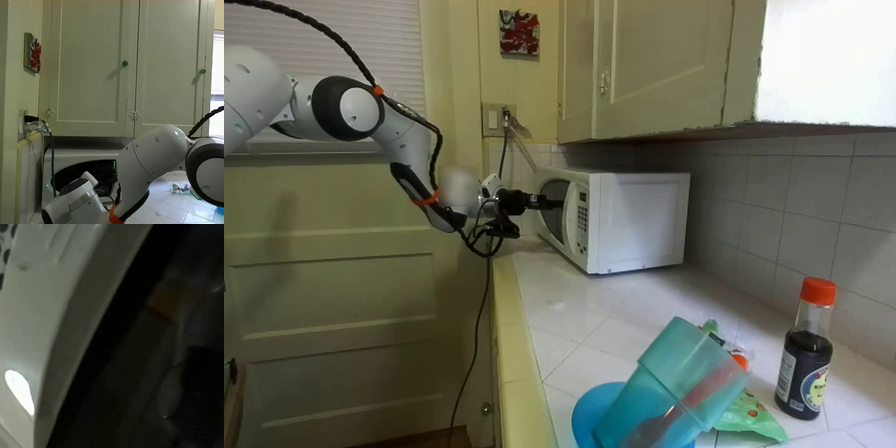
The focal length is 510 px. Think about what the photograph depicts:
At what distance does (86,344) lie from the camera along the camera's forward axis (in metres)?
0.206

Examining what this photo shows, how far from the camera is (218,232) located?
0.616 feet

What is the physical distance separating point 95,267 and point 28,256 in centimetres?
2.7

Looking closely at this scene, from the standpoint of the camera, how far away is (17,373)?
0.207 m

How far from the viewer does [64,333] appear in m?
0.191

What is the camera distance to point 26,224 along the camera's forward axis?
187 millimetres

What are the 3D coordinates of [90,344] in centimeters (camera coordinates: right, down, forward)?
(-0.9, 0.3, 20.9)

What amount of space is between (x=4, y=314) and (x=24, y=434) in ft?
0.179

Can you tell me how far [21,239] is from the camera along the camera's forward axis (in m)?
0.189

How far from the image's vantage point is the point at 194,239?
0.627 ft

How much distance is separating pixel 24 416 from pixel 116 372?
1.68 inches

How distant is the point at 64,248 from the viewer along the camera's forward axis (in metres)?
0.178

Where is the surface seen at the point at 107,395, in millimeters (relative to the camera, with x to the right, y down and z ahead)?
(-2, 25, 219)

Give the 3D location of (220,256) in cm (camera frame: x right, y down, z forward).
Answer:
(3.6, -2.7, 19.0)

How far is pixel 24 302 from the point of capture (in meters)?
0.193
